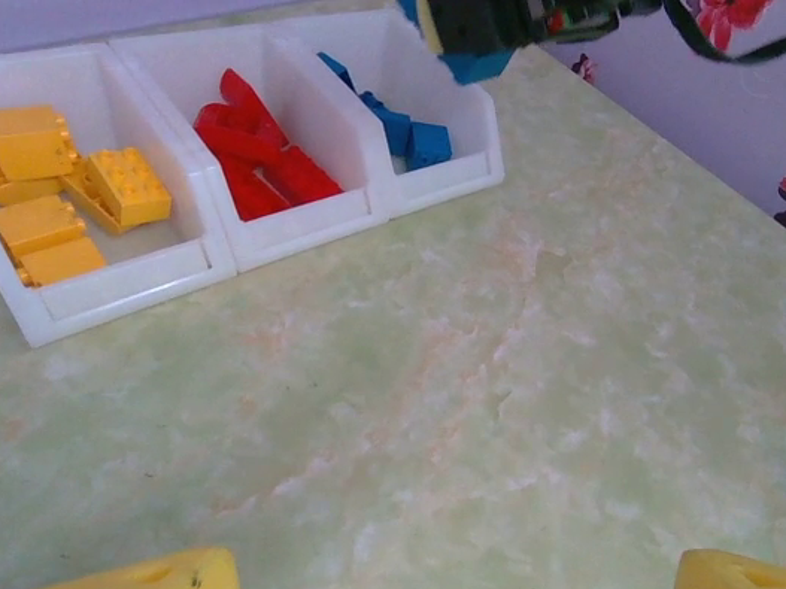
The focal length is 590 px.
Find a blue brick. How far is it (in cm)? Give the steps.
Pixel: (430, 148)
Edges: (409, 146), (451, 146)
Apparent span = 451 - 409 = 42 px
True span ≈ 3.6 cm
Distance = focal length × true span / apparent span = 590 × 3.6 / 42 = 50.6 cm
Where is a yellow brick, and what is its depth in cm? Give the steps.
Pixel: (29, 137)
Edges: (26, 107), (34, 177)
Apparent span = √((34 - 26)² + (177 - 107)²) = 70 px
True span ≈ 4.3 cm
Distance = focal length × true span / apparent span = 590 × 4.3 / 70 = 36.2 cm
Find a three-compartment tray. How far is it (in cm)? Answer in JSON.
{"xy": [131, 90], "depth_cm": 37.3}
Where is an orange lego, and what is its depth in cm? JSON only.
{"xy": [6, 193], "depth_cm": 37.5}
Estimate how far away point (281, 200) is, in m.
0.424
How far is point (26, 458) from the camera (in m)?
0.307
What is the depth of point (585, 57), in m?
0.730
